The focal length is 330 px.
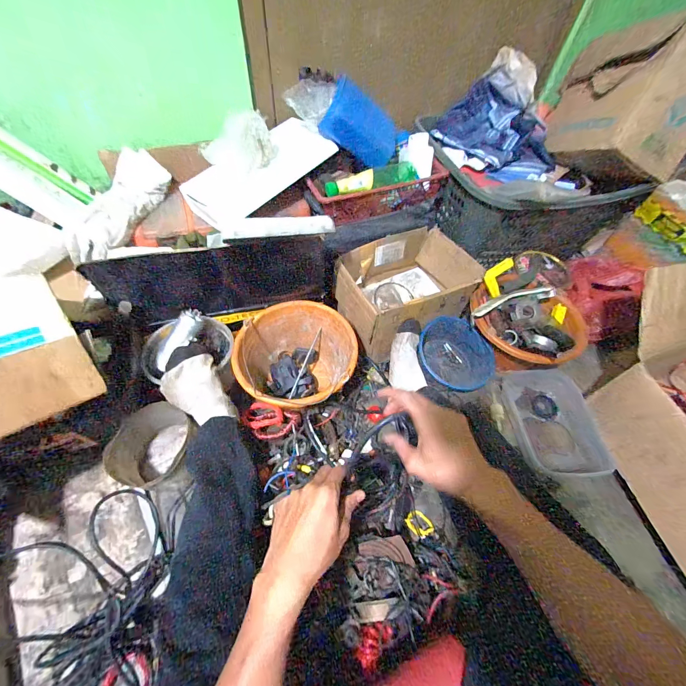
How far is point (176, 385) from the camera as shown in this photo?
1.919 ft

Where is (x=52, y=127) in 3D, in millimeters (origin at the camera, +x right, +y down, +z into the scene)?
(-607, -452, 683)

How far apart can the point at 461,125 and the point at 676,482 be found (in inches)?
36.95

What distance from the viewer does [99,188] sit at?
0.784 metres

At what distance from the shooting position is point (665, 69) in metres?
0.649

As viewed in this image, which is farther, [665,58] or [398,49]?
[398,49]

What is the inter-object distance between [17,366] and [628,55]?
1.229 metres

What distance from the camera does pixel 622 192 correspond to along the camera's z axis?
797mm

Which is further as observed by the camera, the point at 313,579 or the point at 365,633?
the point at 365,633

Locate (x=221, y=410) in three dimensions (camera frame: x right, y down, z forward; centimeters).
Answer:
(-23.0, 12.6, 61.5)

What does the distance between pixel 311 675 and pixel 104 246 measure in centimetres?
81.3

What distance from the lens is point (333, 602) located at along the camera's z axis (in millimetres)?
536

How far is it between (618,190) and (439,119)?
48.2cm

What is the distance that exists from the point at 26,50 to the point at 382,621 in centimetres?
118.0

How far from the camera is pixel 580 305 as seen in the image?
902mm

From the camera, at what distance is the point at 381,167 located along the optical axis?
81.6 cm

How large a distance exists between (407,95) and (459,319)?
1.983ft

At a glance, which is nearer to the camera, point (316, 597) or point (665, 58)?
point (316, 597)

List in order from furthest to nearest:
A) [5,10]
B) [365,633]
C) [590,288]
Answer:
[590,288]
[5,10]
[365,633]

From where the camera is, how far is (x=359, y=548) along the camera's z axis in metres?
0.582

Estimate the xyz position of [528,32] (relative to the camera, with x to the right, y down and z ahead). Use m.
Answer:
(0.482, -0.807, 0.847)

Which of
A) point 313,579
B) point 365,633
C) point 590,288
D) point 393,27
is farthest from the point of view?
point 590,288

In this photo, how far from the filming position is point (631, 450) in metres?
0.651
